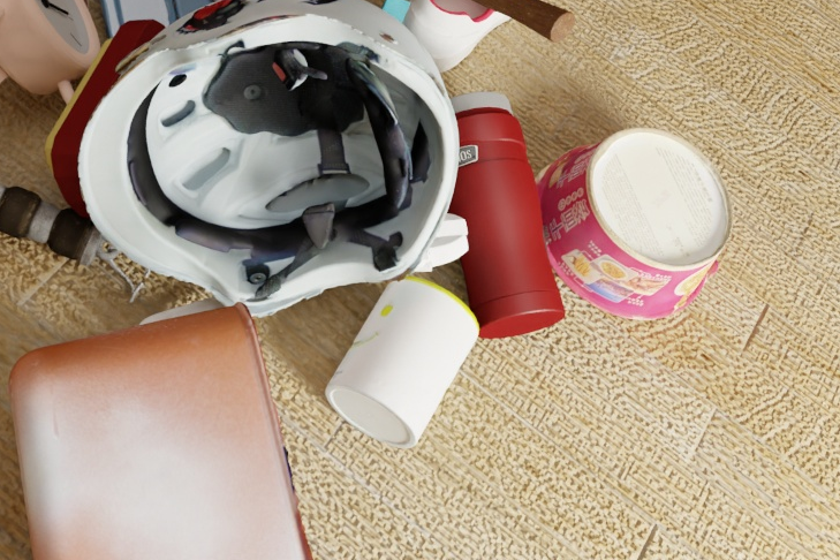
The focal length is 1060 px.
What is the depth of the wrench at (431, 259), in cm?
83.2
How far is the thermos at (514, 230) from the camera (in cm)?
91.1
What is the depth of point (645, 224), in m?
0.909
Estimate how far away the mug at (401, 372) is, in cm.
82.1
